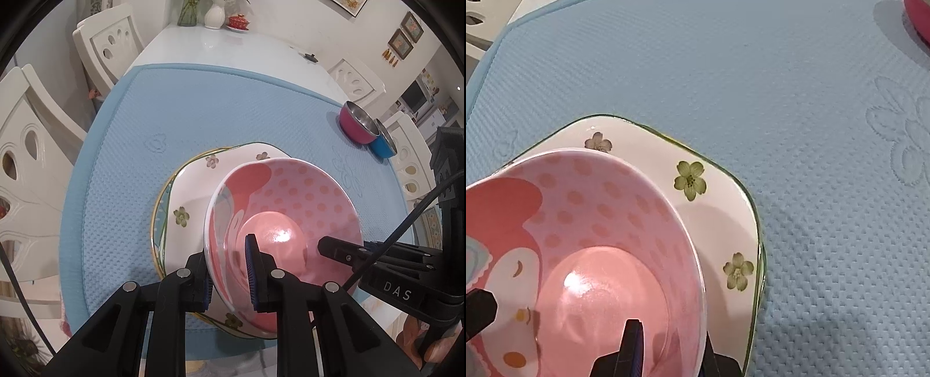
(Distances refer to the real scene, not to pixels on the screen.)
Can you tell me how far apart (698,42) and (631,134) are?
140 mm

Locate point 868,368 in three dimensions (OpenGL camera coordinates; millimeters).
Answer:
(98, -91, -135)

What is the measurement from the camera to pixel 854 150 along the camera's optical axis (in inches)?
7.47

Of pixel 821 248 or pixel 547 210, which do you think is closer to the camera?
pixel 547 210

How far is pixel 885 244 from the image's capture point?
0.534 feet

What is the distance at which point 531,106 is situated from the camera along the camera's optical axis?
0.837ft

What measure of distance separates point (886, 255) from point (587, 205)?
164 millimetres

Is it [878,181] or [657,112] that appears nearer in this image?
[878,181]

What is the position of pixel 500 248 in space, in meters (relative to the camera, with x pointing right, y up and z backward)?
(-0.089, -0.024, -0.122)

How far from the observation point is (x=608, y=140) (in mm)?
156

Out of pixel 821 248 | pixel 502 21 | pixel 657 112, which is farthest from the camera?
pixel 502 21

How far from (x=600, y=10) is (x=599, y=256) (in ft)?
0.949

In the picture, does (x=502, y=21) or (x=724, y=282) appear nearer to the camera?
(x=724, y=282)

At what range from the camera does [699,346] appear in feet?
0.260

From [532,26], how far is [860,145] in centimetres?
37.9

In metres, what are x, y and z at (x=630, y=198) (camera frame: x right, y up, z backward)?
(-0.025, -0.003, -0.116)

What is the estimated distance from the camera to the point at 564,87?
0.838ft

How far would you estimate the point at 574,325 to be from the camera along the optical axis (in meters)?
0.127

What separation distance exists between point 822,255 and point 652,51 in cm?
20.6

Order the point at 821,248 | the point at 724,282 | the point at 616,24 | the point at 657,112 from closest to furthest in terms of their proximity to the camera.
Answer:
the point at 724,282 → the point at 821,248 → the point at 657,112 → the point at 616,24

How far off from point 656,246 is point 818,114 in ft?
0.493

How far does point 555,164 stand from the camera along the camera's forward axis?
0.114 metres

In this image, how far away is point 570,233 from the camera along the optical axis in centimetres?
13.4
